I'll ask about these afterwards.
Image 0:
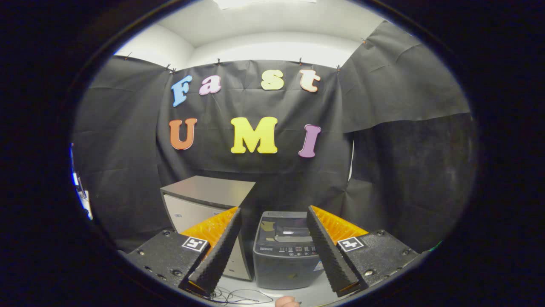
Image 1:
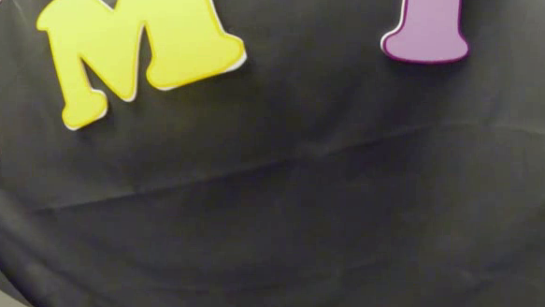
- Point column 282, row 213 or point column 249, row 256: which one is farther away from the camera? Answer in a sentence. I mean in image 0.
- The more distant is point column 282, row 213.
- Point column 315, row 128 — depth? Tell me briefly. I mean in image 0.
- Roughly 1027 millimeters.
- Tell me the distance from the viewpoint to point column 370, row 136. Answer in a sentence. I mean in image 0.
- I'd say 777 millimeters.
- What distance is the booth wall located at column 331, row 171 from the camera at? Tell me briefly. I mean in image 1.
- Maybe 457 millimeters.
